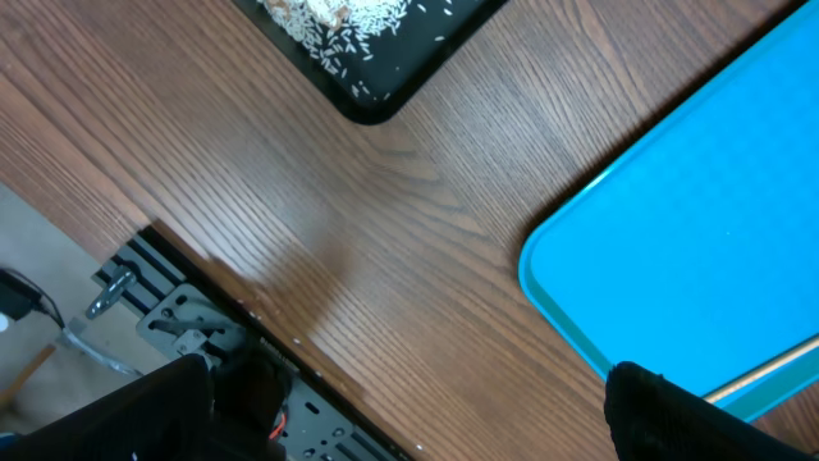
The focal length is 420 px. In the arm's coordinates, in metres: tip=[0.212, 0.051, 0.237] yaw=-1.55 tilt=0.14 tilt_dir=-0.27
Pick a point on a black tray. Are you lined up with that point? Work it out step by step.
Black tray: at (407, 51)
Spot straight below the gripper: (397, 175)
Gap right in the picture ≈ 0.006 m
Gap up in the picture ≈ 0.091 m
Picture right, in the arm's axes = (cos(yaw), sin(yaw)) = (cos(-1.55), sin(-1.55)) = (0.021, -1.000)
Picture up, in the arm's axes = (-sin(yaw), cos(yaw)) = (1.000, 0.021)
Move = gap right * picture right + gap up * picture up = 0.006 * (0.021, -1.000) + 0.091 * (1.000, 0.021) = (0.091, -0.004) m
New position = tip + move = (0.212, 0.051) + (0.091, -0.004) = (0.303, 0.047) m
Length of the move = sqrt(0.091^2 + (-0.004)^2) = 0.091 m
Lined up (within 0.02 m)? 0.091 >= 0.02, so no
